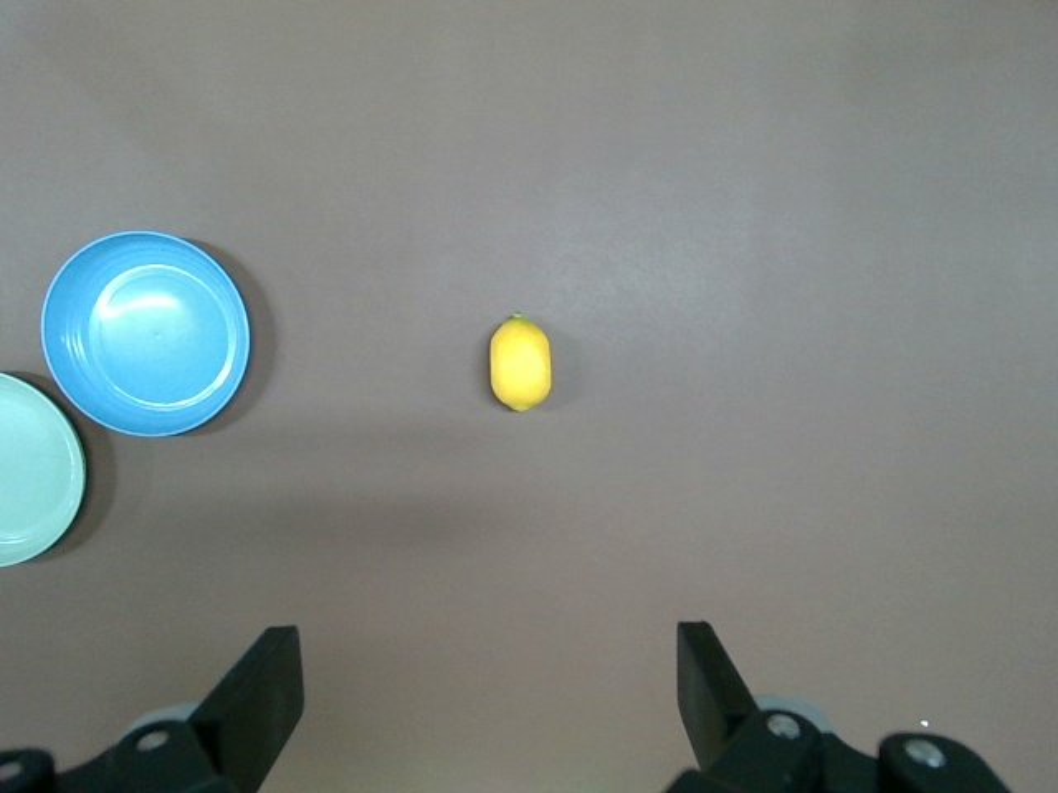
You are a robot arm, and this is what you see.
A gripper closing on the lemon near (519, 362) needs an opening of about 6.0 centimeters.
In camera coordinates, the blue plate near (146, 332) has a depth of 62.5 centimeters.
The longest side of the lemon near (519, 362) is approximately 9.1 centimeters.
